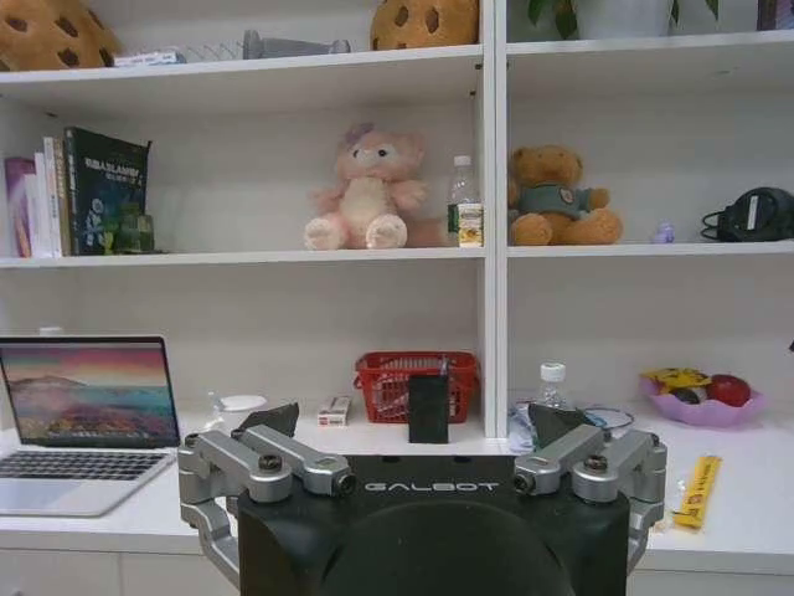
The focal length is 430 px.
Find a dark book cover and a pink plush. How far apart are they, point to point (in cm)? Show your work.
Dark book cover: pixel (108, 167), depth ≈ 87.7 cm
Pink plush: pixel (365, 214), depth ≈ 81.1 cm
Difference in the image plane ≈ 54.5 cm
Depth difference = 87.7 - 81.1 = 6.6 cm
Total distance = √(difference in the image plane² + depth difference²) = √(54.5² + 6.6²) = 54.9 cm
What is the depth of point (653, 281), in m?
0.900
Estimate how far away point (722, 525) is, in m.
0.517
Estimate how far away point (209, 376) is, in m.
0.986
